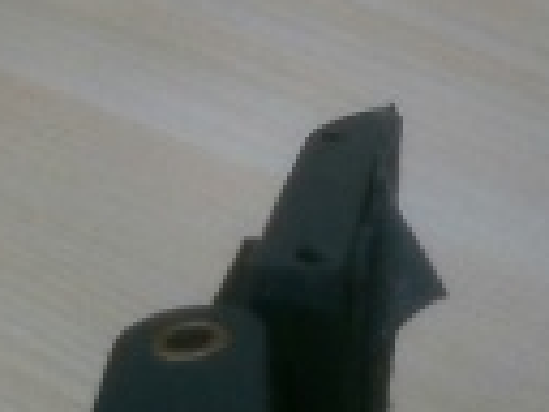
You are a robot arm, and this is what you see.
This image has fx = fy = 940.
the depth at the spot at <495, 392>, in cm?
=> 16.0 cm
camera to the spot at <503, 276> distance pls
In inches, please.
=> 6.6 in
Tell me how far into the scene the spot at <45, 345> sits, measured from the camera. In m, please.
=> 0.198 m
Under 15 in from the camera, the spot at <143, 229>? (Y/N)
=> Y
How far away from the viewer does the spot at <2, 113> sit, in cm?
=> 22.7 cm
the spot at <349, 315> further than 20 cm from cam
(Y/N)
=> N
